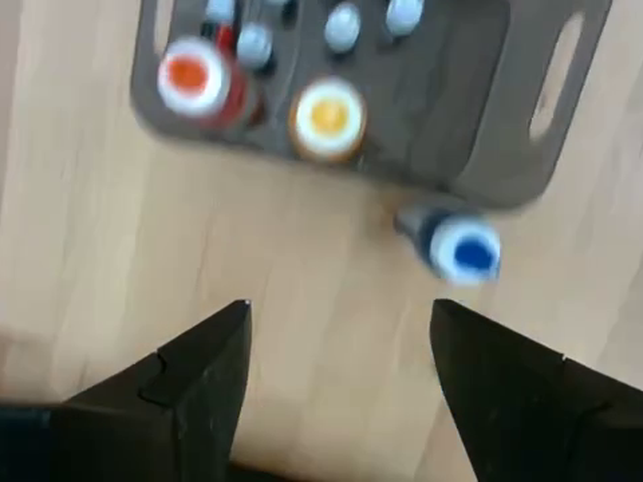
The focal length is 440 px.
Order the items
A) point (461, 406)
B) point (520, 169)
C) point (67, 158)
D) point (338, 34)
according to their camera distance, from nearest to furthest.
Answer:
point (461, 406) → point (338, 34) → point (67, 158) → point (520, 169)

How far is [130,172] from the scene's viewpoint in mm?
271

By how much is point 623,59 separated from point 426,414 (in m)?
0.265

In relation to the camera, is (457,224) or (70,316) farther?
(70,316)

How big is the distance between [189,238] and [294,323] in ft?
0.300

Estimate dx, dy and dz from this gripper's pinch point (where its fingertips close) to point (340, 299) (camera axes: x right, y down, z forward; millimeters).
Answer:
(11, 20, 189)

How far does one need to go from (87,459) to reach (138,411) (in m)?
0.012

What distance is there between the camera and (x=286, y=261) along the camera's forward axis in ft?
0.953

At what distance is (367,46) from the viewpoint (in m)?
0.267

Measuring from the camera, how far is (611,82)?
28.3cm

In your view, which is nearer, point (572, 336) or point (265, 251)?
point (265, 251)

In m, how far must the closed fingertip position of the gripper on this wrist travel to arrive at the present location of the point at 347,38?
0.173

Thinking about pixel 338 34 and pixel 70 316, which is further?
pixel 70 316

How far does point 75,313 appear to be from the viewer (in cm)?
28.6

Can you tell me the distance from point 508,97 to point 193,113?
20.3 centimetres

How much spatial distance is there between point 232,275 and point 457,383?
0.215 meters

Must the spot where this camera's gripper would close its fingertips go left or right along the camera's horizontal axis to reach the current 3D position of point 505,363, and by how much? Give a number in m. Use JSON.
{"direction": "right", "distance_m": 0.030}

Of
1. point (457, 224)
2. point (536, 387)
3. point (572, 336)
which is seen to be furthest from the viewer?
point (572, 336)

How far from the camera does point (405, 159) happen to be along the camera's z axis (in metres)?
0.282

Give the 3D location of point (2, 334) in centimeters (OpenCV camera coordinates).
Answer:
(-22.4, 6.5, 28.4)

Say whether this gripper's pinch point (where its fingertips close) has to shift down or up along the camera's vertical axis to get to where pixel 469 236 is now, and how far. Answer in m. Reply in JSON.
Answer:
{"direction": "up", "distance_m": 0.022}

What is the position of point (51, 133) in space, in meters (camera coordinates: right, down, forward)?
(-0.172, -0.069, 0.262)

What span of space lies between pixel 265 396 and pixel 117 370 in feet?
0.857

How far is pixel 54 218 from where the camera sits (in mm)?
272

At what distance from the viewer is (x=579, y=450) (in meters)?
0.062

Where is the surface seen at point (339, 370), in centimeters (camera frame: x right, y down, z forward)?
(1.2, 9.2, 30.9)

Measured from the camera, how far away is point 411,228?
0.229 meters
